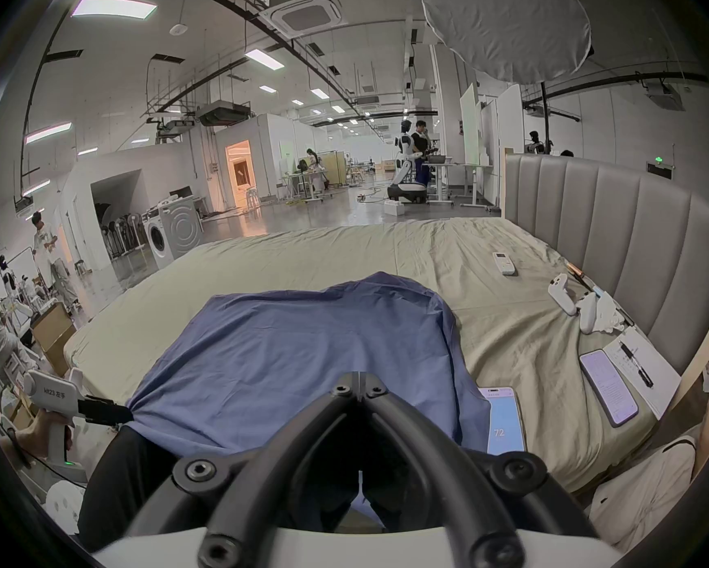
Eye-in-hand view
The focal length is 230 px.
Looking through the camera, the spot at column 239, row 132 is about 5.9m away.
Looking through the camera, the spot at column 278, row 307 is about 0.6m away.
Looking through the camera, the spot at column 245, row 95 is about 5.4m away.
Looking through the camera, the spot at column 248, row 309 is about 0.6m away.
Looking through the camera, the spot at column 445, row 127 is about 4.5m away.
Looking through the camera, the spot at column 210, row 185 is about 6.2m away.
